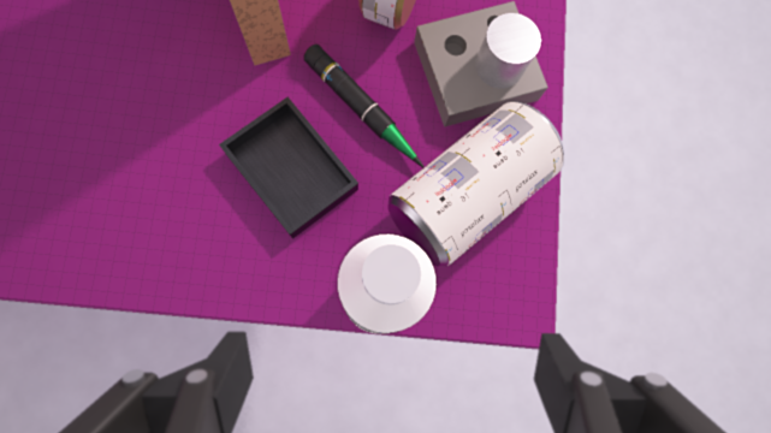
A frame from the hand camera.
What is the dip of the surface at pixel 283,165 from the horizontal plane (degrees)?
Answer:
0 deg
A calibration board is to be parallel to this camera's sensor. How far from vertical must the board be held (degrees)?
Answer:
75 deg
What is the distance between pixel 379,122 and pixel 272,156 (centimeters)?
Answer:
9 cm
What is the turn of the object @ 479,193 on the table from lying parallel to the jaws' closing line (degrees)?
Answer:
40 deg
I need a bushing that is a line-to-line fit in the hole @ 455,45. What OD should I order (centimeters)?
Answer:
2 cm
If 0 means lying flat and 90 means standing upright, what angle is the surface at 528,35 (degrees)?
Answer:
0 deg
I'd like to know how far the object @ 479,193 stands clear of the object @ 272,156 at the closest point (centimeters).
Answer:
3 cm
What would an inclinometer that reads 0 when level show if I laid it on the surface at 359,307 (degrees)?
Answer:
60 deg
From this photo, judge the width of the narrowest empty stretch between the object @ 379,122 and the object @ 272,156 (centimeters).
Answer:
3 cm
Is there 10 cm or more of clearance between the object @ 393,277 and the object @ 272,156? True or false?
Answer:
false
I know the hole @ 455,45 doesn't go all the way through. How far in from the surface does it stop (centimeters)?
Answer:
1 cm
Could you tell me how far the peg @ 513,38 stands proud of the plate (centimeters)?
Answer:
4 cm
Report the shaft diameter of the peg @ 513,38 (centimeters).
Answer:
4 cm
